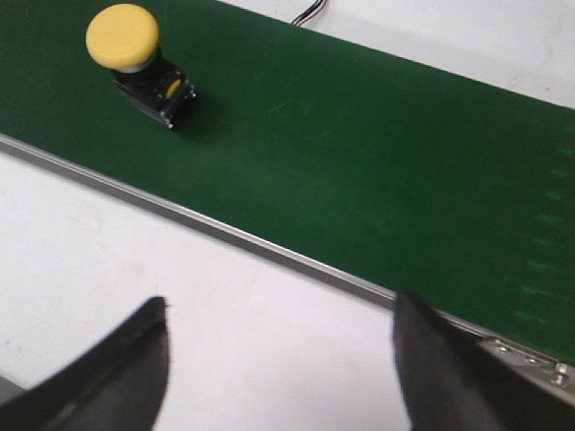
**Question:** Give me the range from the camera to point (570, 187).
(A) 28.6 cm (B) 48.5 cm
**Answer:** (A)

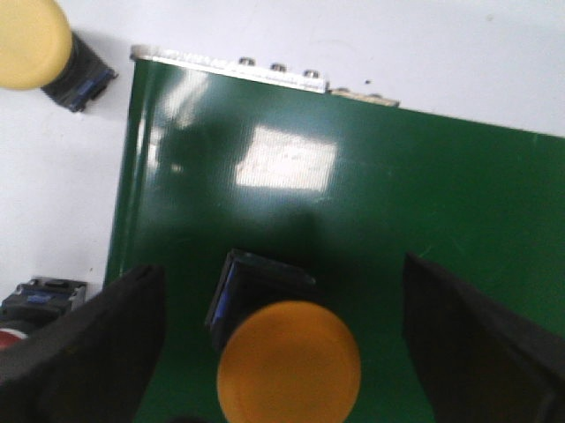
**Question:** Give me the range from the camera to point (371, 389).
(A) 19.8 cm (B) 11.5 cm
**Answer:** (A)

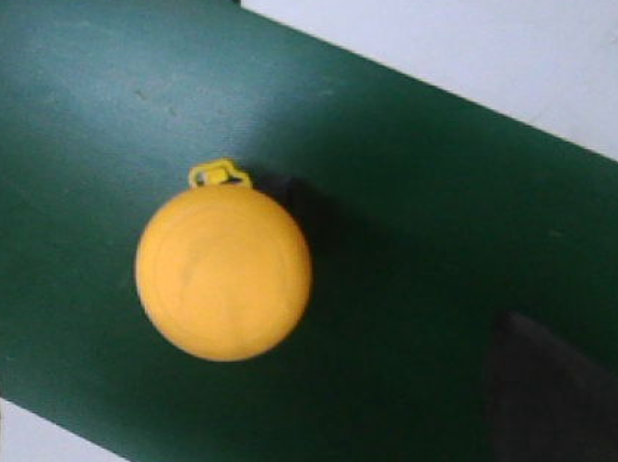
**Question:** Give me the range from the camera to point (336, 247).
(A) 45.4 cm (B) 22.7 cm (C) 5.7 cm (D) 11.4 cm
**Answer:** (B)

